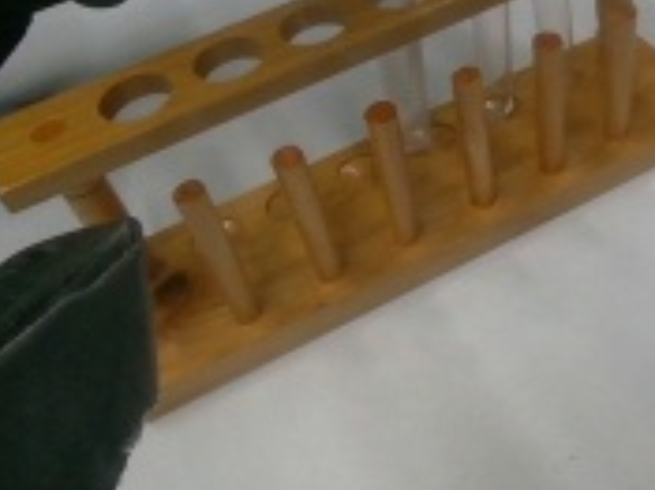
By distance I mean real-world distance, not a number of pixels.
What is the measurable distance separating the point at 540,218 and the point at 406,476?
106 millimetres

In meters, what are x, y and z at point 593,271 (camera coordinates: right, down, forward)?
(0.094, 0.009, 0.276)

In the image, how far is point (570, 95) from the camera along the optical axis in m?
0.32

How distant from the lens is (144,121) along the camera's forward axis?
247mm

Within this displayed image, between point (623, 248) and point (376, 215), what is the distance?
90mm

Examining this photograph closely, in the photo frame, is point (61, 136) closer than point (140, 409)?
No

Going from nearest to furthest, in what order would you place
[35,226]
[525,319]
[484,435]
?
1. [484,435]
2. [525,319]
3. [35,226]

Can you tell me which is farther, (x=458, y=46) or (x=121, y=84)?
(x=458, y=46)

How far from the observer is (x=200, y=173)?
1.174 ft

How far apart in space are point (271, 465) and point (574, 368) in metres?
0.10

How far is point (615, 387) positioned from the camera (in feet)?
0.81

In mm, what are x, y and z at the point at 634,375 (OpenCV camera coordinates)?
(97, 42, 247)

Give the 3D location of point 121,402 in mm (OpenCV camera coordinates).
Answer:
(-19, 15, 84)

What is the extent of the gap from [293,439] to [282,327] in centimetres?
3.6

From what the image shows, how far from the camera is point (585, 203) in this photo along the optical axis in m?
0.30

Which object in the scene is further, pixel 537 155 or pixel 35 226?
pixel 35 226

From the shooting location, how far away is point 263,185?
324mm

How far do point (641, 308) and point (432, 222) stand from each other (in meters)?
0.08

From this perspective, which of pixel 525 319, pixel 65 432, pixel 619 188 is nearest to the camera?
pixel 65 432

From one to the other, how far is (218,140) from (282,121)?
0.03 metres

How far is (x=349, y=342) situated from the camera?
0.28 m

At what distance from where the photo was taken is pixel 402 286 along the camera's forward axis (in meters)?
0.28

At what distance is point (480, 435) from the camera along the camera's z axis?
0.25m
